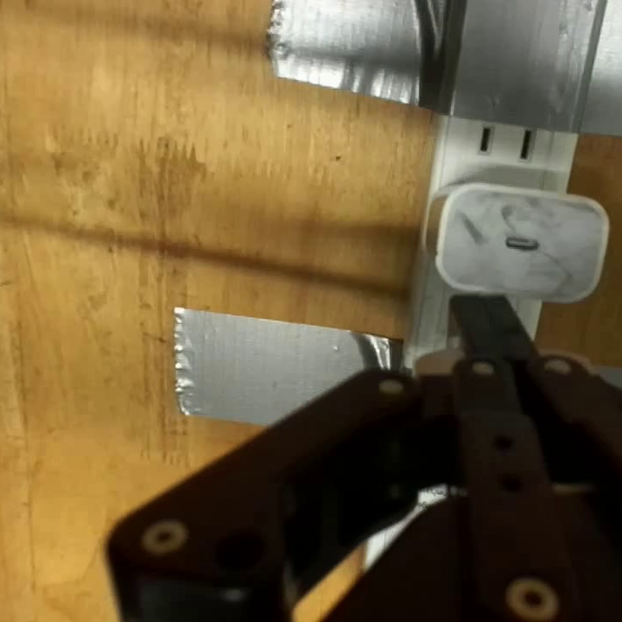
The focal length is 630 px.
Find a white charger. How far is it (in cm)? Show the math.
Location: (560, 267)
Edge pixels: (509, 297), (525, 189)
Size in the image = sqrt((525 - 509)**2 + (297 - 189)**2) = 109 px
Actual size ~ 2.8 cm
Depth = focal length * actual size / size in the image = 630 * 2.8 / 109 = 16.2 cm
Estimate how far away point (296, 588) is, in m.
0.087
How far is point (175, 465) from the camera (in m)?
0.275
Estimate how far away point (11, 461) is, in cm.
28.0
